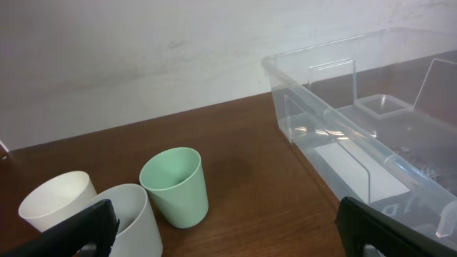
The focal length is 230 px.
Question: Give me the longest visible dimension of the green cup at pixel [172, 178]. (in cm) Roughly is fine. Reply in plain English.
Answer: Approximately 10 centimeters.

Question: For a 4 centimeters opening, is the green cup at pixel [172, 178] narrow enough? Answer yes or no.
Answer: no

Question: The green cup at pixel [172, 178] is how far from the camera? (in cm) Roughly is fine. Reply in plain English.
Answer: Roughly 33 centimeters from the viewpoint.

